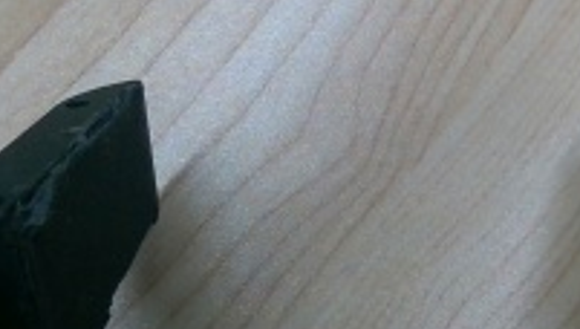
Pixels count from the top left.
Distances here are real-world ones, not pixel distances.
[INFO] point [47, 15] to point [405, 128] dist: 7 centimetres
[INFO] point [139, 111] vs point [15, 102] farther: Point [15, 102]
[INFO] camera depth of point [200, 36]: 12 centimetres
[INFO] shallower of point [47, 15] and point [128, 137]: Point [128, 137]
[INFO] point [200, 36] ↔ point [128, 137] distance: 4 centimetres
